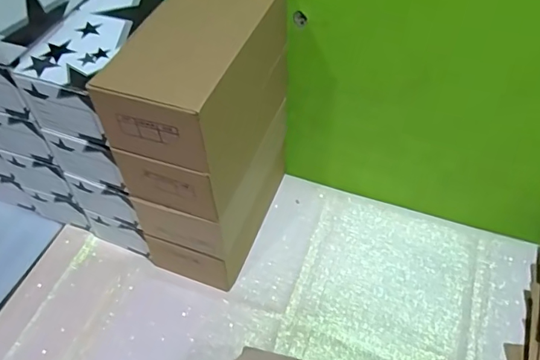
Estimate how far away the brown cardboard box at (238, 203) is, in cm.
75.2
